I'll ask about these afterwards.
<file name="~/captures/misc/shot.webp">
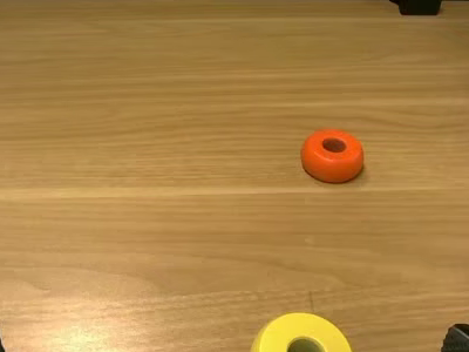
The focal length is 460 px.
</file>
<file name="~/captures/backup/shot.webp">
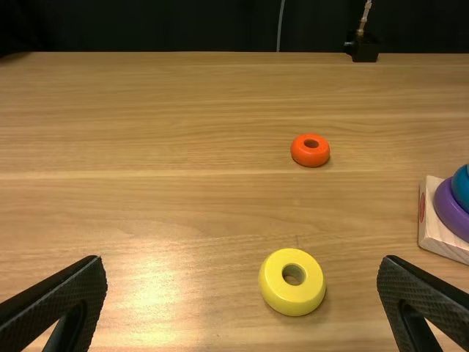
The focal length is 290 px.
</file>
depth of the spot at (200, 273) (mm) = 226
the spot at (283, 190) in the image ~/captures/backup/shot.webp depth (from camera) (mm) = 293
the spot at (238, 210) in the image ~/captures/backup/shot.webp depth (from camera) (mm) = 274
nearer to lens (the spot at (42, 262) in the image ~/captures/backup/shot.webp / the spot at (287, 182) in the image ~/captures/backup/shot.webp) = spot at (42, 262) in the image ~/captures/backup/shot.webp
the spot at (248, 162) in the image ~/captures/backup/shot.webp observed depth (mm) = 324
